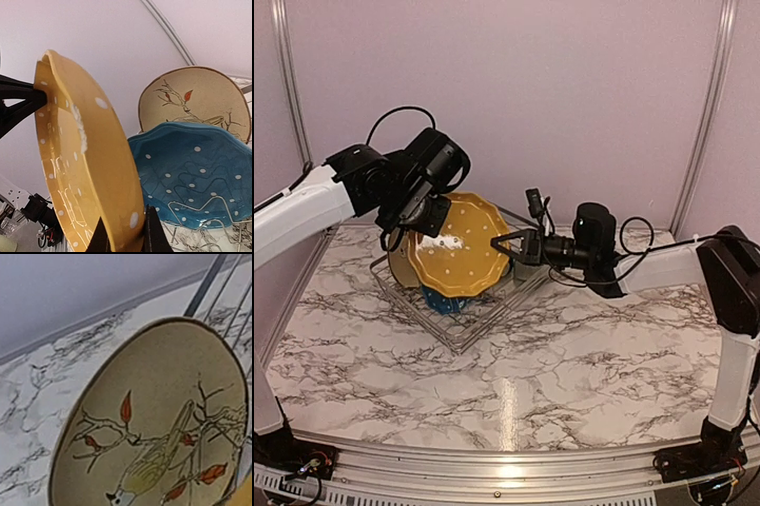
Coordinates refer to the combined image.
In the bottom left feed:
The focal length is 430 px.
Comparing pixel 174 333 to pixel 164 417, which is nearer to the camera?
pixel 174 333

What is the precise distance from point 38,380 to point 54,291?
0.389ft

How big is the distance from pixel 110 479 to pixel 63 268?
315 mm

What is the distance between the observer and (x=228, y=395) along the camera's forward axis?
35.7 cm

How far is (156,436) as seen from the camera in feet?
1.05

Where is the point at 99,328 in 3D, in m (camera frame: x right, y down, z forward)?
(-0.035, -0.067, 0.566)

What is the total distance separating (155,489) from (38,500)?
0.674 feet

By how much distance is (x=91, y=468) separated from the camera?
0.927ft

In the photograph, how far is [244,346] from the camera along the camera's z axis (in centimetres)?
45.8

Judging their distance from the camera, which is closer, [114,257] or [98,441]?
[98,441]

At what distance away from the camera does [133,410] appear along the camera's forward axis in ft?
0.98

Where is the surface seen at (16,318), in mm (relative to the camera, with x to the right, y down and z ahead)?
(-153, -86, 585)

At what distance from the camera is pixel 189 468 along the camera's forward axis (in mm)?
355

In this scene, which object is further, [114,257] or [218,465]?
[114,257]

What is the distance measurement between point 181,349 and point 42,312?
32.1 cm

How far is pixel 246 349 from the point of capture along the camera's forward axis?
0.46 m

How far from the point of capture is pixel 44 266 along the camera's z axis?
1.693 ft
